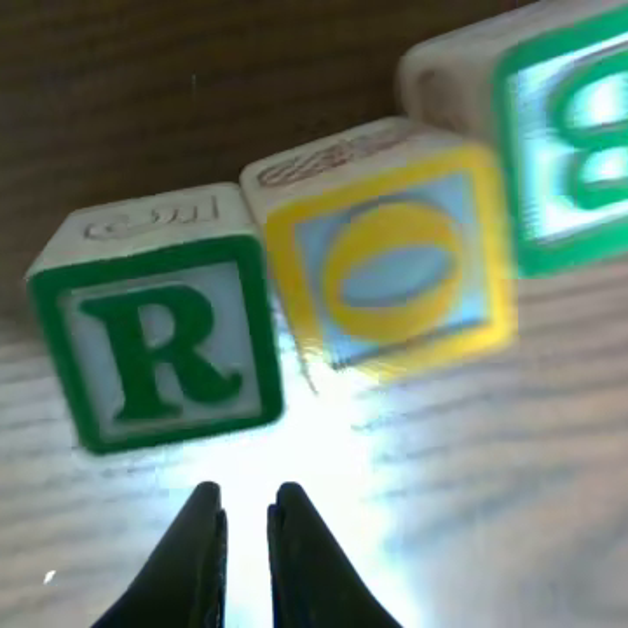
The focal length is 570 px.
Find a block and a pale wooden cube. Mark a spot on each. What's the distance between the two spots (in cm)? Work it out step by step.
Block: at (147, 271), depth ≈ 6.7 cm
Pale wooden cube: at (578, 81), depth ≈ 6.6 cm
Difference in the image plane ≈ 5.5 cm
Depth difference = 6.7 − 6.6 = 0.1 cm
Straight-line distance = √(difference in the image plane² + depth difference²) = √(5.5² + 0.1²) = 5.5 cm
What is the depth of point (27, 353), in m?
0.105
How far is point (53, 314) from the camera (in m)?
0.068
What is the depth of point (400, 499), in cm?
12.9
